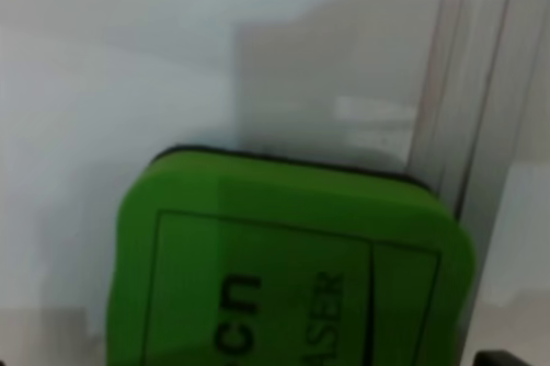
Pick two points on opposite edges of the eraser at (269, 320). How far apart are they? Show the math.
Physical size ≈ 6.1 cm
Edge pixels: (106, 311), (455, 332)
Apparent size = sqrt((455 - 106)^2 + (332 - 311)^2) = 350 px
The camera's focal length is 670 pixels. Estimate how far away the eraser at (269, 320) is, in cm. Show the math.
Depth = focal length * physical size / apparent size = 670 * 6.1 / 350 = 11.7 cm
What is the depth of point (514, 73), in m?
0.13
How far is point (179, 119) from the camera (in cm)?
13.4
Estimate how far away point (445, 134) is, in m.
0.13
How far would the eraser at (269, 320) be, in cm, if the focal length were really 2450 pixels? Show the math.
Depth = focal length * physical size / apparent size = 2450 * 6.1 / 350 = 42.7 cm
